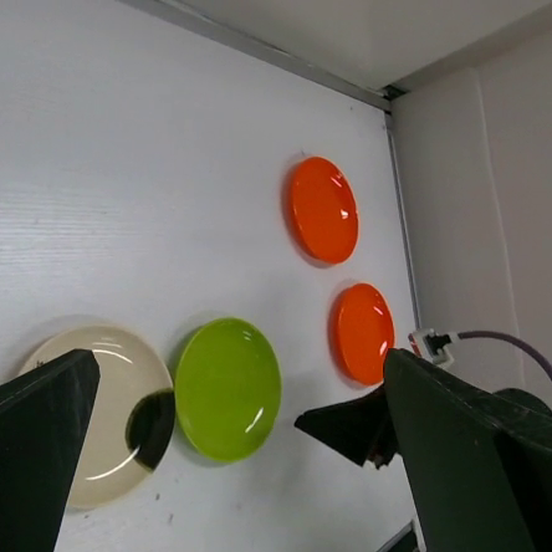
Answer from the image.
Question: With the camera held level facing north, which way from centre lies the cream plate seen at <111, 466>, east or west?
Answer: west

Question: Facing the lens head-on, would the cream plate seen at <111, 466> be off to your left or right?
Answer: right

